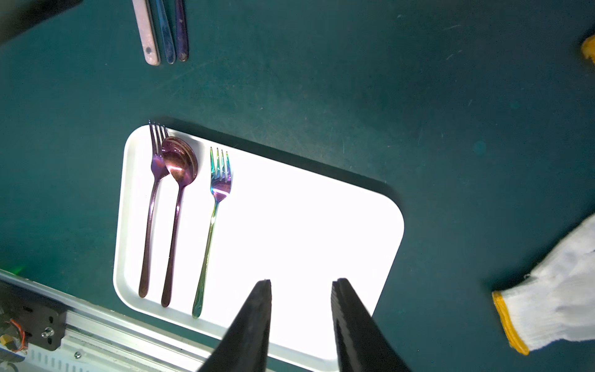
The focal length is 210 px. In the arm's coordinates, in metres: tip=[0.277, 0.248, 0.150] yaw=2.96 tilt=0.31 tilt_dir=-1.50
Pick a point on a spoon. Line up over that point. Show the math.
Spoon: pixel (178, 155)
Where the gripper would land: (311, 208)
Error right in the image ≈ -0.139 m
Error up in the image ≈ 0.054 m
Image right, in the arm's axes = (cos(yaw), sin(yaw)) = (cos(2.96), sin(2.96)) = (-0.984, 0.181)
Image up, in the arm's axes = (-sin(yaw), cos(yaw)) = (-0.181, -0.984)
Move = error right × image right + error up × image up = -0.139 × (-0.984, 0.181) + 0.054 × (-0.181, -0.984) = (0.127, -0.078) m
Goal = tip + move = (0.277, 0.248) + (0.127, -0.078) = (0.404, 0.170) m
Distance to move = √(0.127² + (-0.078)²) = 0.149 m
Already lined up (within 0.02 m)? 0.149 ≥ 0.02, so no
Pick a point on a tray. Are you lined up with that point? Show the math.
Tray: pixel (304, 229)
Where the gripper would land: (311, 208)
Error right in the image ≈ -0.007 m
Error up in the image ≈ -0.023 m
Image right, in the arm's axes = (cos(yaw), sin(yaw)) = (cos(2.96), sin(2.96)) = (-0.984, 0.181)
Image up, in the arm's axes = (-sin(yaw), cos(yaw)) = (-0.181, -0.984)
Move = error right × image right + error up × image up = -0.007 × (-0.984, 0.181) + (-0.023) × (-0.181, -0.984) = (0.011, 0.021) m
Goal = tip + move = (0.277, 0.248) + (0.011, 0.021) = (0.288, 0.269) m
Distance to move = √(0.011² + 0.021²) = 0.024 m
Lined up (within 0.02 m)? 0.024 ≥ 0.02, so no
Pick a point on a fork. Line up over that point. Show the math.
Fork: pixel (222, 176)
Where the gripper would land: (311, 208)
Error right in the image ≈ -0.099 m
Error up in the image ≈ 0.033 m
Image right, in the arm's axes = (cos(yaw), sin(yaw)) = (cos(2.96), sin(2.96)) = (-0.984, 0.181)
Image up, in the arm's axes = (-sin(yaw), cos(yaw)) = (-0.181, -0.984)
Move = error right × image right + error up × image up = -0.099 × (-0.984, 0.181) + 0.033 × (-0.181, -0.984) = (0.091, -0.050) m
Goal = tip + move = (0.277, 0.248) + (0.091, -0.050) = (0.368, 0.198) m
Distance to move = √(0.091² + (-0.050)²) = 0.104 m
Already lined up (within 0.02 m)? 0.104 ≥ 0.02, so no
